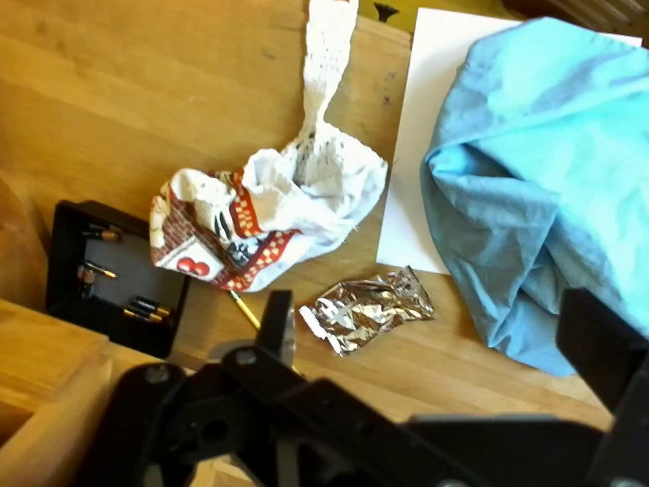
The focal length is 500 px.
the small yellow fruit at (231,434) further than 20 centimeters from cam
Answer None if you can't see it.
None

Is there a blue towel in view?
Yes.

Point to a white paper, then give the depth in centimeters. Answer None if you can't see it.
(434,80), 49.6 centimeters

